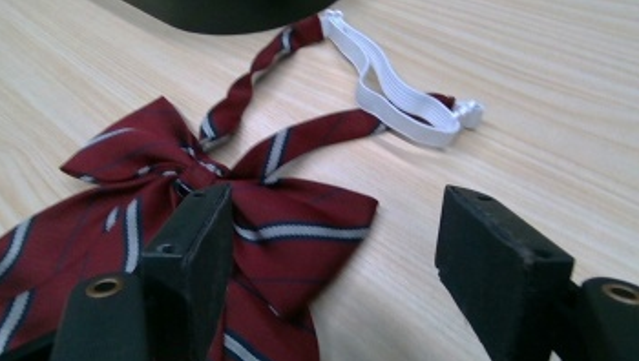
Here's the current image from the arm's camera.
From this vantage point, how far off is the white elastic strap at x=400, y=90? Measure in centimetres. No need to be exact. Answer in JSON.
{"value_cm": 18}
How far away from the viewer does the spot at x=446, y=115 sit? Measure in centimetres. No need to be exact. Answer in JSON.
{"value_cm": 17}
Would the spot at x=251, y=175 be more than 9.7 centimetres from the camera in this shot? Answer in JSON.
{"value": true}
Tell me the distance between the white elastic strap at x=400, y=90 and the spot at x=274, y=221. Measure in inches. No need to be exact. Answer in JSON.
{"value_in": 3}
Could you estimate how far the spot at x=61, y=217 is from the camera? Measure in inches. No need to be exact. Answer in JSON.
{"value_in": 6}
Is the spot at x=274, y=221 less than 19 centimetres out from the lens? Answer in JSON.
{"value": true}
